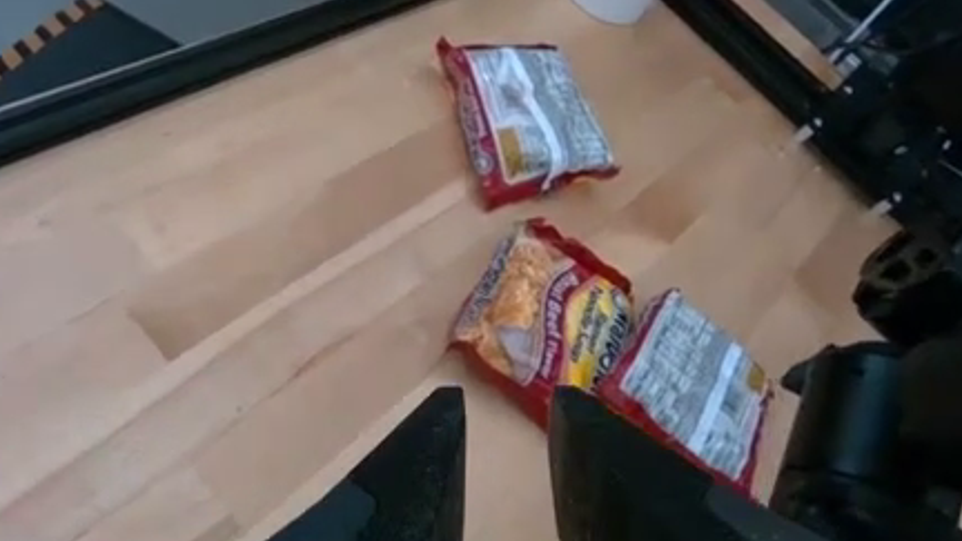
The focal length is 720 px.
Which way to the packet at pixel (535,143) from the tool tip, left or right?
It's right for the packet at pixel (535,143).
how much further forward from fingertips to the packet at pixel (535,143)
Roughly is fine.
43 cm forward.
